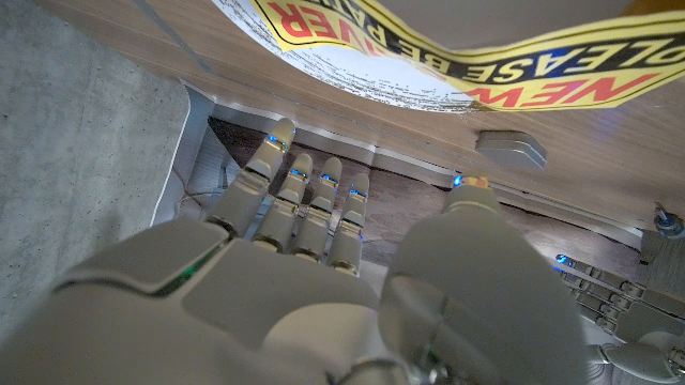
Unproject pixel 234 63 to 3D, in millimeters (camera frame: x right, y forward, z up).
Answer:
(-148, 341, 179)

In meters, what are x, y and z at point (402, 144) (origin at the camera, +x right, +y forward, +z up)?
(0.152, 0.555, 0.115)

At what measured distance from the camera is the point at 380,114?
0.37 metres

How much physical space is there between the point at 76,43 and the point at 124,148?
0.727 feet

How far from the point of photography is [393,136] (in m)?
0.50

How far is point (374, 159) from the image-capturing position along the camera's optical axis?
68.0cm

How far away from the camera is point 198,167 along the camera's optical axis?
2.168 ft

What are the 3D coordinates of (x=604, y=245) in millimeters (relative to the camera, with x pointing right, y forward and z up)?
(820, 731, -135)

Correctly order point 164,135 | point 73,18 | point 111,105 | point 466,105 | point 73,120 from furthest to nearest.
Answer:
1. point 164,135
2. point 111,105
3. point 73,120
4. point 73,18
5. point 466,105

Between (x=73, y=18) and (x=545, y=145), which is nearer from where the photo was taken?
(x=545, y=145)

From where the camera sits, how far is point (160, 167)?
29.70 inches

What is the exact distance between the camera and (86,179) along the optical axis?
20.23 inches

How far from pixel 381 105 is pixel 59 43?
57.4 cm

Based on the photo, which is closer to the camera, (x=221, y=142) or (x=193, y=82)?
(x=193, y=82)

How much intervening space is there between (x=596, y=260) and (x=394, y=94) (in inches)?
35.95

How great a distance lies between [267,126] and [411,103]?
48.1 cm

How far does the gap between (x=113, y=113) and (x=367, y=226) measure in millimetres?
662

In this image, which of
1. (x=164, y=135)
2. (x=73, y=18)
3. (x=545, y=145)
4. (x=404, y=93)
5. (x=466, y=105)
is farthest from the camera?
(x=164, y=135)

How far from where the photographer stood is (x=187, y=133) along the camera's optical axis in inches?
22.73

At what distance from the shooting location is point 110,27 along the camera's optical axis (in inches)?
13.66

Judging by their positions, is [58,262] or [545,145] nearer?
[545,145]

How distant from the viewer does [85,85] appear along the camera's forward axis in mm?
470

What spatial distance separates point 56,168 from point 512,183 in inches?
39.72
